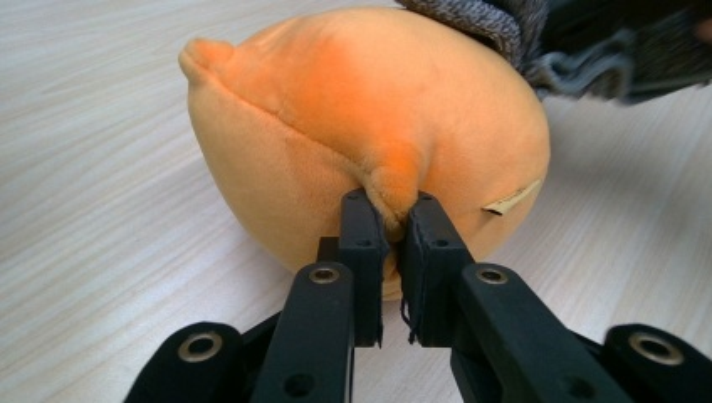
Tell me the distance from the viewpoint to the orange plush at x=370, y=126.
97 mm.
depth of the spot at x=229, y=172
109 mm or so.
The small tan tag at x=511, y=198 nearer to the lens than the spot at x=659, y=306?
Yes.
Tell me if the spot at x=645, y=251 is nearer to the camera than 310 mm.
Yes.
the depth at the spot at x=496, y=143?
Maybe 109 mm.
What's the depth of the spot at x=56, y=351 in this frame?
About 140 mm from the camera.
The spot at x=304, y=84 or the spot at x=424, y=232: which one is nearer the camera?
the spot at x=424, y=232
